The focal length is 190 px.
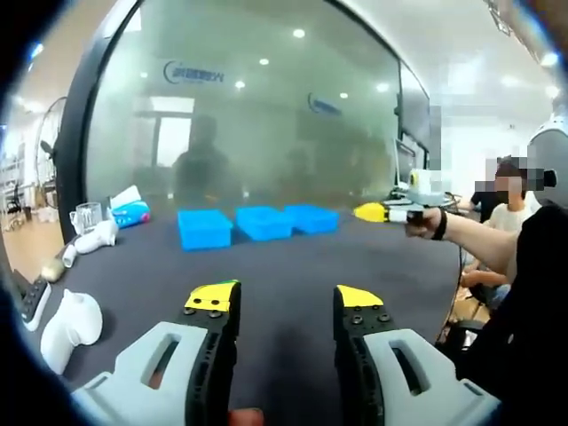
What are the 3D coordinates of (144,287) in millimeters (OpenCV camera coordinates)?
(-224, 123, 203)

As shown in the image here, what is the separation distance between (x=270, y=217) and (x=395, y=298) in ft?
1.40

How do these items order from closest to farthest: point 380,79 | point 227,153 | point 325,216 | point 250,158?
point 325,216 < point 227,153 < point 250,158 < point 380,79

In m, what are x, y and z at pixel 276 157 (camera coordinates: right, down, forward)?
(-0.058, -0.204, 0.755)

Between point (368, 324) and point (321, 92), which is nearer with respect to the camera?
point (368, 324)

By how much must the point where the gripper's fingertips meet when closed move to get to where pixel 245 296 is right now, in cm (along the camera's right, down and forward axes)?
(-6.2, 7.8, 11.9)

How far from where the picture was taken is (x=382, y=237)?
549mm

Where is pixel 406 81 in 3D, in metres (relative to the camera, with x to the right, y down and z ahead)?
(0.590, -0.640, 0.658)

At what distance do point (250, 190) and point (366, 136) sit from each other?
2.623ft

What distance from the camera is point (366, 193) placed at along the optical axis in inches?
44.88

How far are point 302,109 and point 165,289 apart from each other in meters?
0.82

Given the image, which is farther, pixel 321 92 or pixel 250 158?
pixel 321 92

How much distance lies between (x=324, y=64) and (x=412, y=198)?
86.4cm

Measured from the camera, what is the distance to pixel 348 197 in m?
1.04

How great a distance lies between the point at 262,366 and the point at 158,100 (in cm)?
74.1

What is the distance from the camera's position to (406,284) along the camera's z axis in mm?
279

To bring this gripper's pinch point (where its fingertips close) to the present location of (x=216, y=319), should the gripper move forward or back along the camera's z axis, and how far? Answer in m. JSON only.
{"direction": "back", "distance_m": 0.058}

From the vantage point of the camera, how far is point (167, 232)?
43.0cm

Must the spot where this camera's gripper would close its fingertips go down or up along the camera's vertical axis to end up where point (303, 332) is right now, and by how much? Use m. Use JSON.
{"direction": "down", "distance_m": 0.095}

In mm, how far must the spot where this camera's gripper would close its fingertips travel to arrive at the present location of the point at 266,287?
169

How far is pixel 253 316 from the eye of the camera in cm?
20.5

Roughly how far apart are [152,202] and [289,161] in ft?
1.89

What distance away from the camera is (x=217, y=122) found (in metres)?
0.59

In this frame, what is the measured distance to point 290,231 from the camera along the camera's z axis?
19.90 inches

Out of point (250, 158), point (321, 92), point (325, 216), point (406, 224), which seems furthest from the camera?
point (321, 92)

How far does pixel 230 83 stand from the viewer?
1.888 ft
